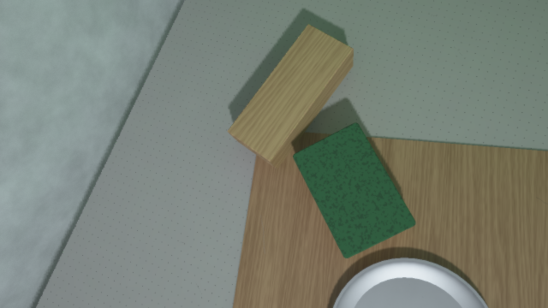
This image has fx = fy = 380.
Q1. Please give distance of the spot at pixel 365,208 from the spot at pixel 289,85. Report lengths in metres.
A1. 0.14

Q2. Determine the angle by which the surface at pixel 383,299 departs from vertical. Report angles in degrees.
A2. 90

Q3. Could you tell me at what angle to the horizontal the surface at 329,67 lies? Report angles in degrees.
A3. 0

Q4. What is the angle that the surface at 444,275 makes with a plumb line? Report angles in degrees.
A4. 59

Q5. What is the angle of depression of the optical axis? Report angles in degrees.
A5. 72

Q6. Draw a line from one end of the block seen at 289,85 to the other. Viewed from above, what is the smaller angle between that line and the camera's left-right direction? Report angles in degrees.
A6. 53

